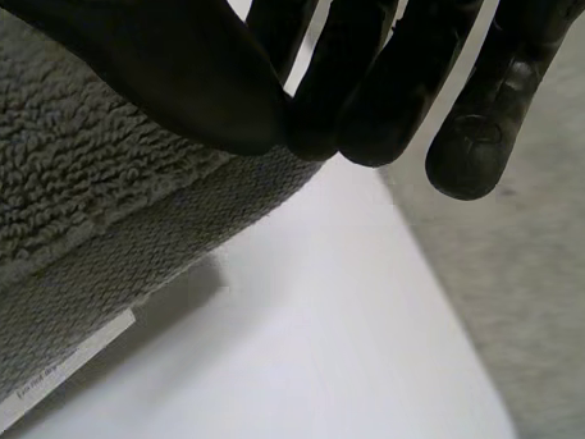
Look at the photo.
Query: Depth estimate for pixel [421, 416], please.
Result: 0.429 m
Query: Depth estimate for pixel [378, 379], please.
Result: 0.404 m
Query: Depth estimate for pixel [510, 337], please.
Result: 0.527 m
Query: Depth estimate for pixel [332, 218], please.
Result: 0.452 m
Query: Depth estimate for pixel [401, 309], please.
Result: 0.478 m
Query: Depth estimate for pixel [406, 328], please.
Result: 0.469 m
